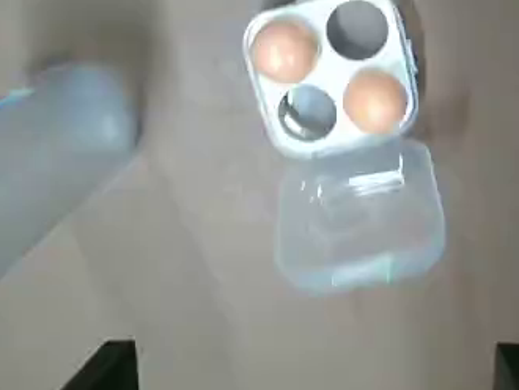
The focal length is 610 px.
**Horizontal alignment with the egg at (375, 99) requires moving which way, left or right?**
Right.

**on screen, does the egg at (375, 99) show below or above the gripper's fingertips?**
Above.

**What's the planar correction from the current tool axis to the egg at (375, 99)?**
Right 0.7 inches and up 2.2 inches.

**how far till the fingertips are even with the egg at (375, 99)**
9.7 inches.

